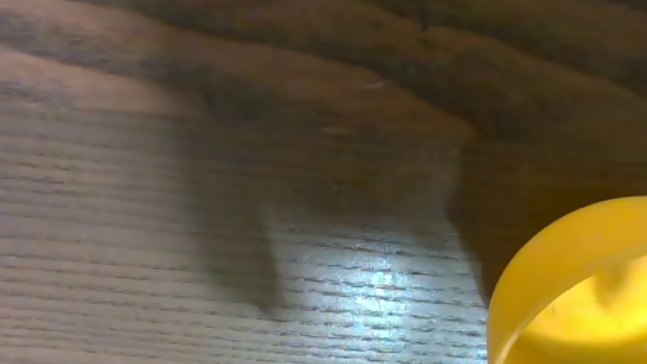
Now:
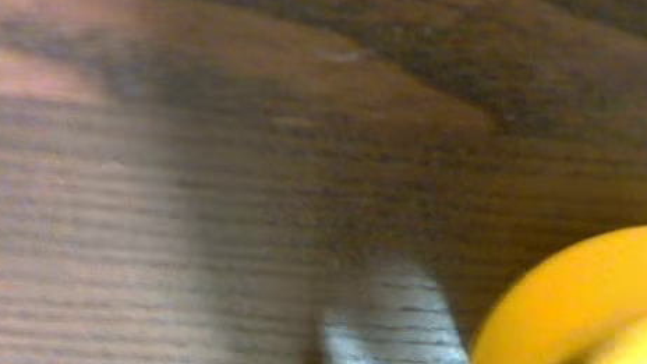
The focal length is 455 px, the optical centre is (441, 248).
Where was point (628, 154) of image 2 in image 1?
[577, 155]
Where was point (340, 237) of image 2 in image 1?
[366, 216]
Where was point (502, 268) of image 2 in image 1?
[486, 241]
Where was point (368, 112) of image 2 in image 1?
[389, 124]
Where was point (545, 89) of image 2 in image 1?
[515, 108]
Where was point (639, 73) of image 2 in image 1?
[581, 97]
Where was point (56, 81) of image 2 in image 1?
[171, 102]
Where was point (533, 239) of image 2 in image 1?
[509, 219]
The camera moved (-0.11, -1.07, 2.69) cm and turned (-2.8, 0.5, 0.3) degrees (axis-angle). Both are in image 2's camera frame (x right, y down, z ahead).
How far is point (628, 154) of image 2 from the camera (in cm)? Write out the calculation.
In image 1: (577, 155)
Lens distortion: small
Without the rotation = (577, 155) rotated by (2.8, -0.5, -0.3) degrees = (574, 131)
Shift in x = 574 - 628 = -54 px
Pixels from centre = 574 - 441 = 133 px
Depth = (focal length * move right - pixels from centre * move ahead) / shift = (455 * (-0.11) - 133 * 2.69) / (-54) = (-50.05 - 357.77) / (-54) = -407.82 / (-54) = 7.6 cm
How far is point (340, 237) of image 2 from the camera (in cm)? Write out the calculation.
In image 1: (366, 216)
Lens distortion: small
Without the rotation = (366, 216) rotated by (2.8, -0.5, -0.3) degrees = (361, 194)
Shift in y = 194 - 237 = -43 px
Pixels from centre = 194 - 248 = -54 px
Depth = (focal length * move down - pixels from centre * move ahead) / shift = (455 * (-1.07) - (-54) * 2.69) / (-43) = (-486.85 - (-145.26)) / (-43) = -341.59 / (-43) = 7.9 cm
